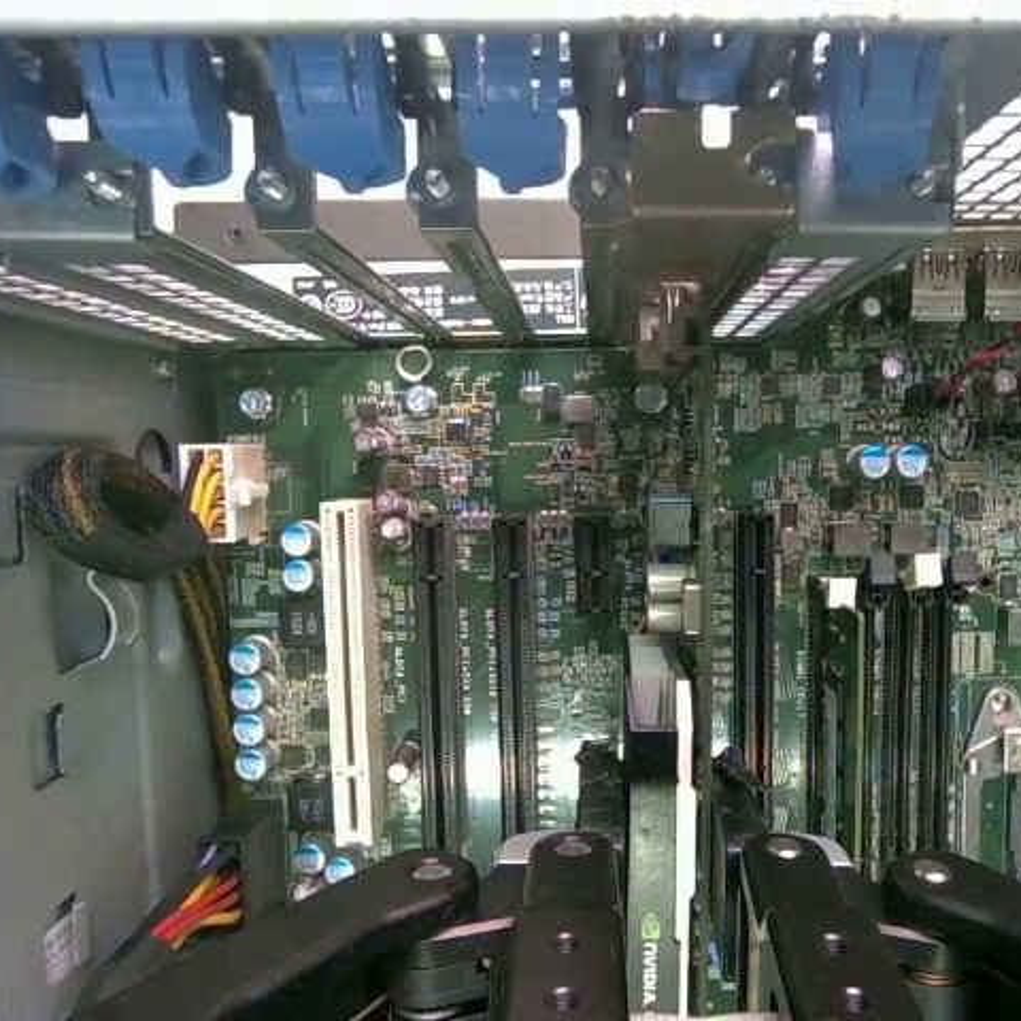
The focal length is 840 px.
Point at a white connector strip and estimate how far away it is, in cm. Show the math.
Position in the image: (343, 520)
Opposite edges: (345, 500), (361, 842)
Apparent size = sqrt((361 - 345)^2 + (842 - 500)^2) = 342 px
True size ≈ 8.5 cm
Distance = focal length * true size / apparent size = 840 * 8.5 / 342 = 20.9 cm
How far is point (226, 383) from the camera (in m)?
0.210
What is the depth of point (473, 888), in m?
0.097
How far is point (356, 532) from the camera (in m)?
0.203
